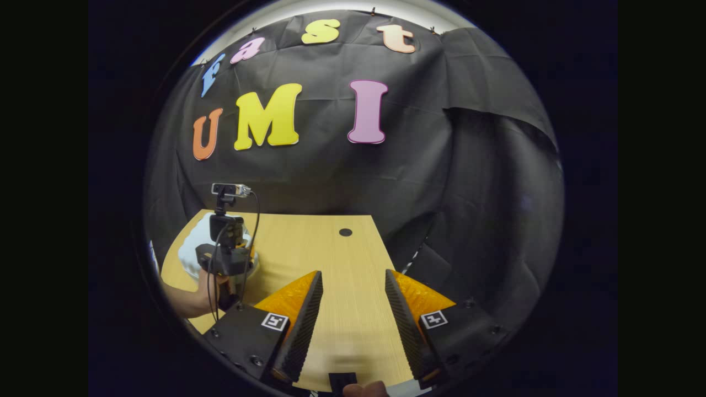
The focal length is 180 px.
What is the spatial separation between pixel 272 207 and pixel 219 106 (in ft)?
2.13

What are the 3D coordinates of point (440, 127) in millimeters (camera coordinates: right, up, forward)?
(439, 487, 709)

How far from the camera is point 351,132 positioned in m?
0.68

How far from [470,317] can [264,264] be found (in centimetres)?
60.8

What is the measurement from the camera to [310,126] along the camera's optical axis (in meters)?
0.65

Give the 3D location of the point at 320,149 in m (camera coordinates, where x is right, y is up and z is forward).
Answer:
(-0.124, 0.311, 0.708)

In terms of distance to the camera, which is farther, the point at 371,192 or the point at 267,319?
the point at 371,192

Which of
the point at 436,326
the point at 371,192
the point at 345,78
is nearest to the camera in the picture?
the point at 436,326

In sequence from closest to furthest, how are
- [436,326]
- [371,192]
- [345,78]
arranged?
1. [436,326]
2. [345,78]
3. [371,192]

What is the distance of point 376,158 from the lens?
2.489 feet

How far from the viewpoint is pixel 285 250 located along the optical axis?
623 millimetres

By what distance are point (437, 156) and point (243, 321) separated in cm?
93.6

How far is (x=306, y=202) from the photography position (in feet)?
2.72

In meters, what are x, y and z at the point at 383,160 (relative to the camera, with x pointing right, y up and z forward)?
(0.150, 0.276, 0.767)

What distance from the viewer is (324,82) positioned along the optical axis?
554mm

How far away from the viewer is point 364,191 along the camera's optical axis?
0.83 m

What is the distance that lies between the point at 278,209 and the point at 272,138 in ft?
1.25

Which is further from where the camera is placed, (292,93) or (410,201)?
(410,201)

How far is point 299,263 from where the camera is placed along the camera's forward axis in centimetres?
57.9

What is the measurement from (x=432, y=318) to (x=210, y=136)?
98.1 cm

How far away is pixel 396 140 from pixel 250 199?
2.493ft

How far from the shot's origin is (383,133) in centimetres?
70.0

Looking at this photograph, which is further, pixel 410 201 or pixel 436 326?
pixel 410 201
